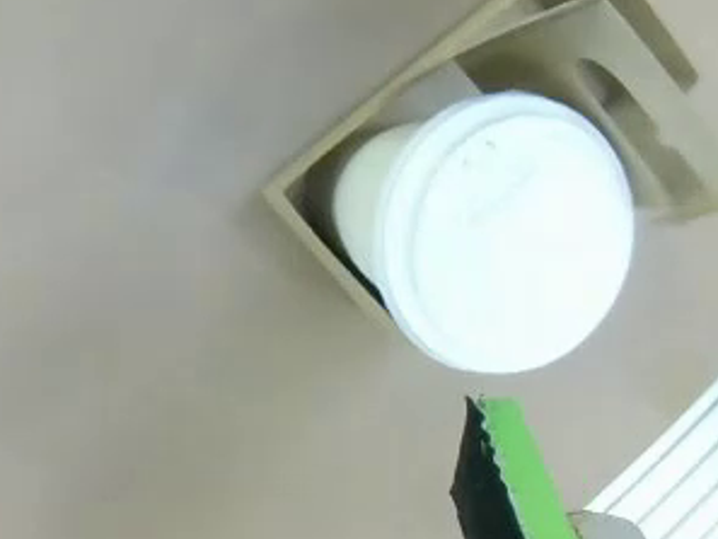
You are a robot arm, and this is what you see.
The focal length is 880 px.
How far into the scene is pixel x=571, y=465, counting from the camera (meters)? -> 0.479
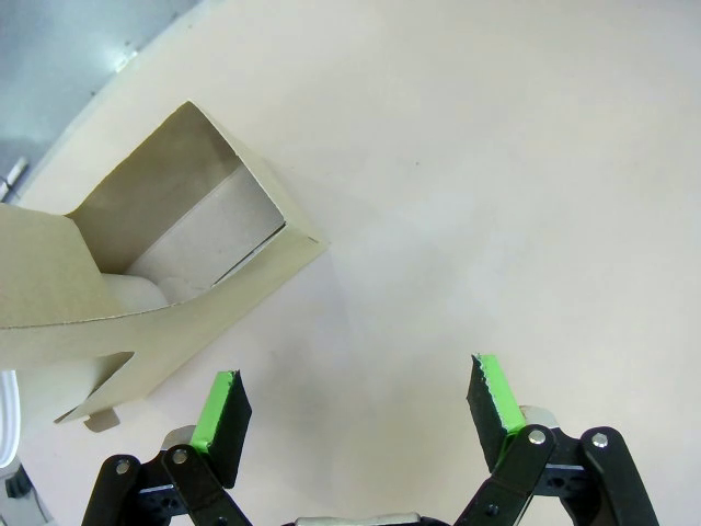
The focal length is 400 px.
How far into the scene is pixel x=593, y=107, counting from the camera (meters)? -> 0.228
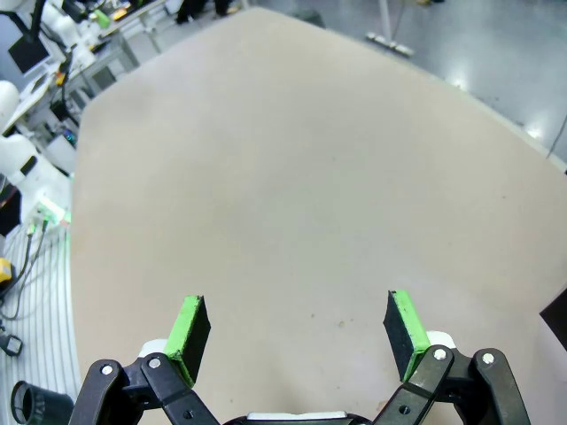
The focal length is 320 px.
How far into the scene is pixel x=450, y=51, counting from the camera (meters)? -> 1.936
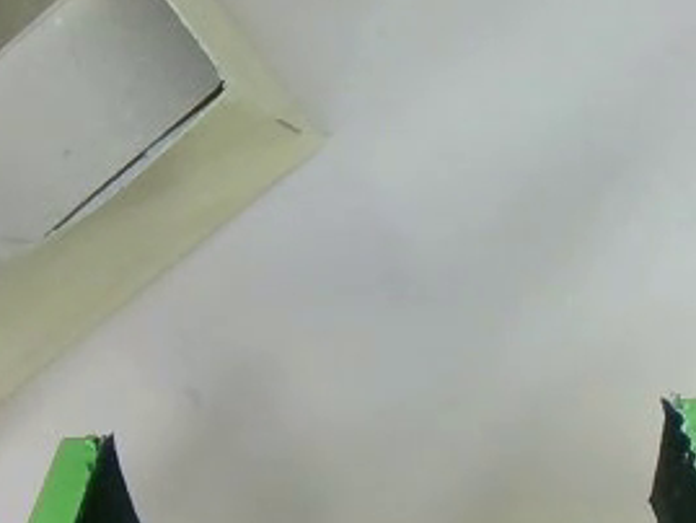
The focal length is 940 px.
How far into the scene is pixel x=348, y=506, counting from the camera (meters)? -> 0.244
